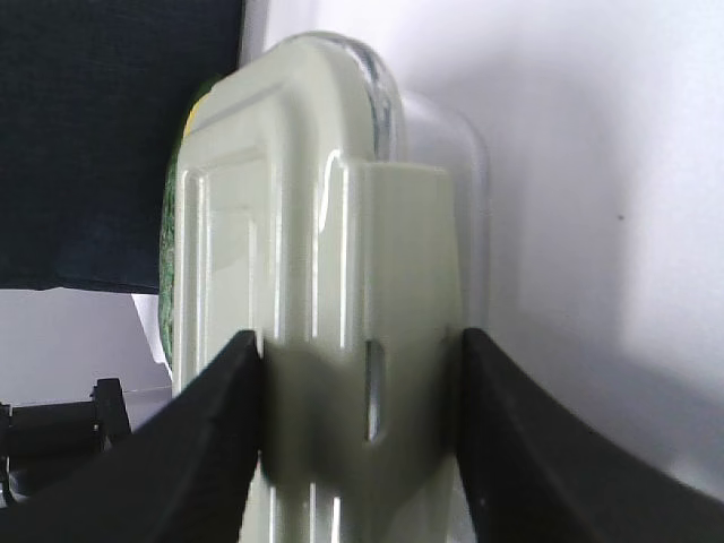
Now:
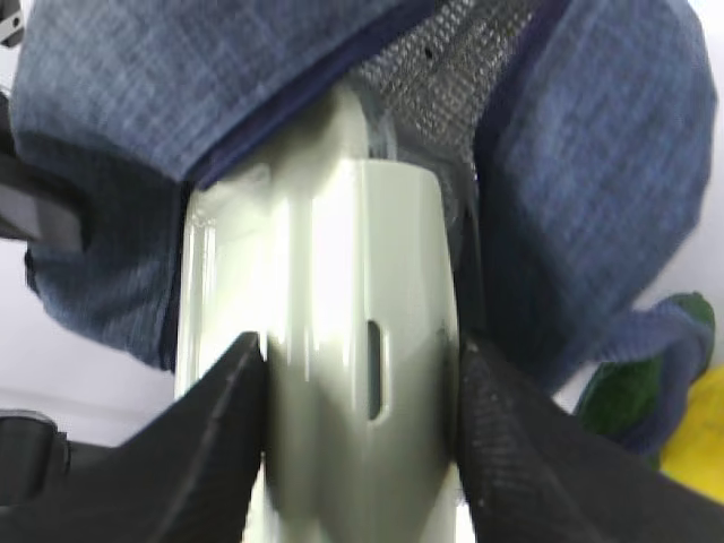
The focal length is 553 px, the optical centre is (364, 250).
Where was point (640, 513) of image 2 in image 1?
on the gripper
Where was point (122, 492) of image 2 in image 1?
on the gripper
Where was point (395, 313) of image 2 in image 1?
moved
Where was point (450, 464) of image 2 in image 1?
on the gripper
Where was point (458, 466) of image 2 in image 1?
on the gripper
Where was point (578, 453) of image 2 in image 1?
on the gripper
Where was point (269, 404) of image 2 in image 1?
on the gripper
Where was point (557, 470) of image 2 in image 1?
on the gripper
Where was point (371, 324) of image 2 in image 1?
moved
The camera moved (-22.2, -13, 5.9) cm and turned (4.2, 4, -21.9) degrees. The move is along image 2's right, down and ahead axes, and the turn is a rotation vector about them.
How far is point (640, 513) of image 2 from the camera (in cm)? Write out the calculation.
In image 1: it moves with the camera, so can't triangulate
Estimated depth ≈ 6.0 cm
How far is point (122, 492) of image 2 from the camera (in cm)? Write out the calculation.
In image 1: it moves with the camera, so can't triangulate
Estimated depth ≈ 6.4 cm
